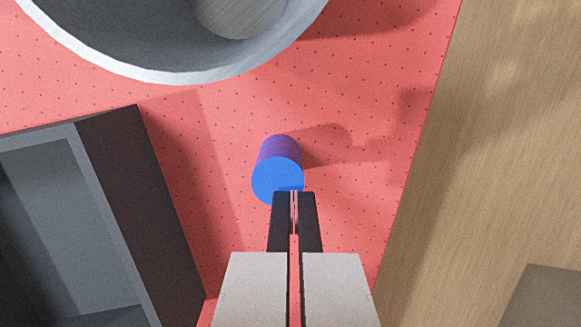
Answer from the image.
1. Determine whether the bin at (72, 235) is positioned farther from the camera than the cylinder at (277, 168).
Yes
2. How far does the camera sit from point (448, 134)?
83.3 cm
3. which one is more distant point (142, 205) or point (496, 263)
Point (496, 263)
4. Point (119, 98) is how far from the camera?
18.8 cm
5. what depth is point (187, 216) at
21.3 cm
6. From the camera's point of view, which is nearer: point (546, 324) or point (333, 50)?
Point (333, 50)
